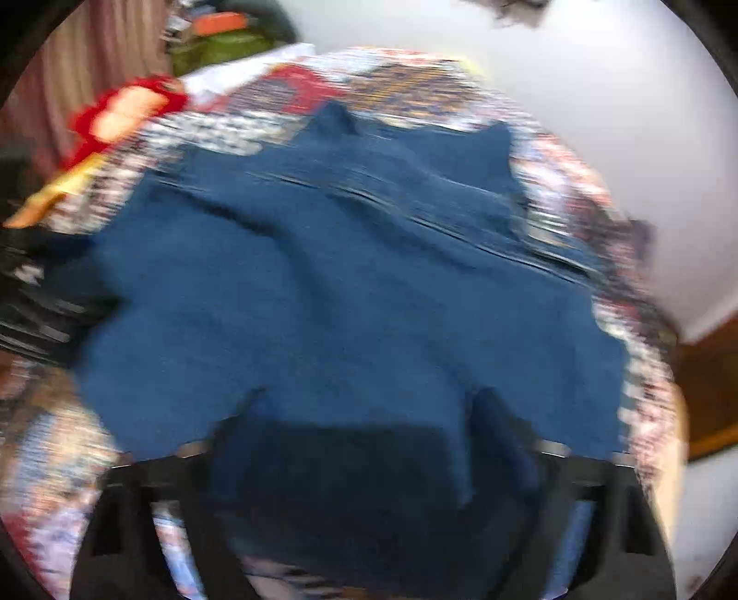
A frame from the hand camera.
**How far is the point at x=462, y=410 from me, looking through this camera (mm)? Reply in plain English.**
I'd say 125 millimeters.

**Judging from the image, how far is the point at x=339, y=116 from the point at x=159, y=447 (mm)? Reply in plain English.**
Close to 254 millimeters.

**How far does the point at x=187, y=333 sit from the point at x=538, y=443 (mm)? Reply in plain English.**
166 millimeters or so.

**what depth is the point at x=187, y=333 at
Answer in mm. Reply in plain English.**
Depth: 130 millimeters.

